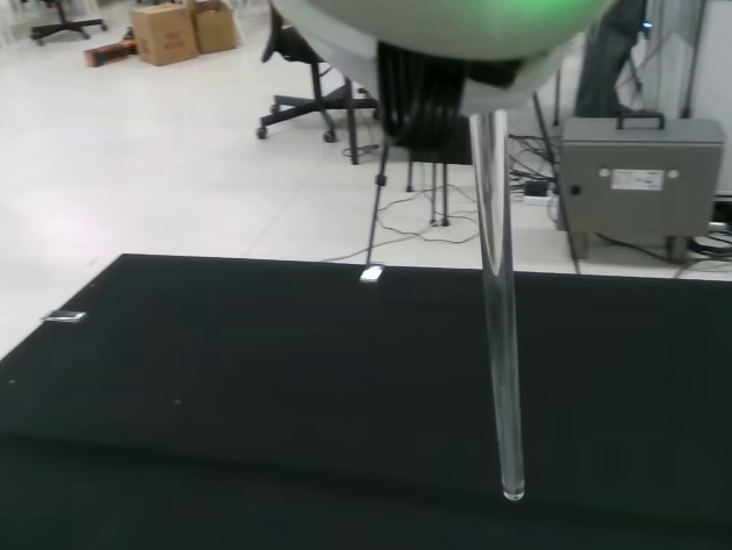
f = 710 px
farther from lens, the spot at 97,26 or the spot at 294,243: spot at 97,26
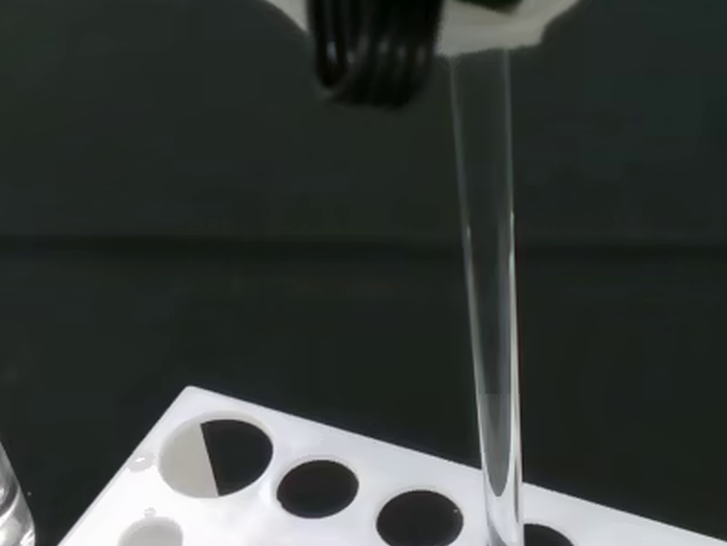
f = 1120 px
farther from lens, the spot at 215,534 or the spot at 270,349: spot at 270,349
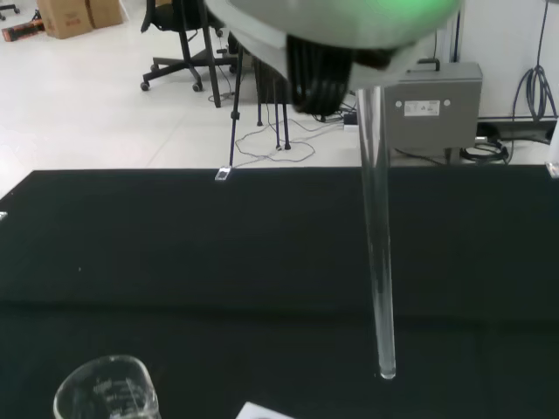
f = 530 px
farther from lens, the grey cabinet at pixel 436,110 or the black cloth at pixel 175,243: grey cabinet
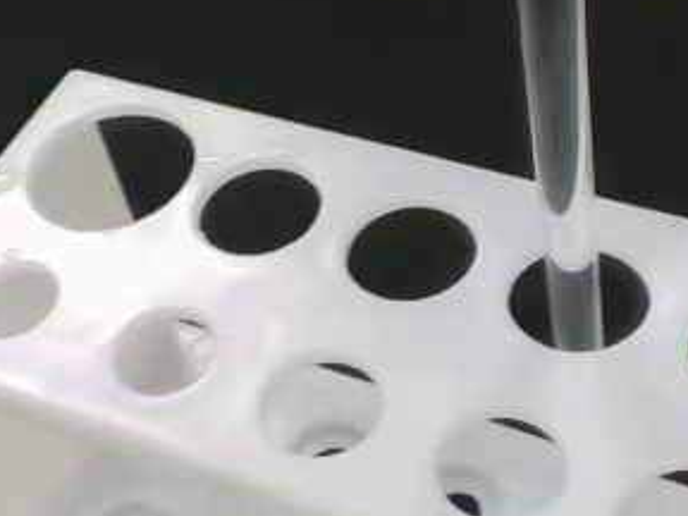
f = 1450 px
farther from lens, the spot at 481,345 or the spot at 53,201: spot at 53,201
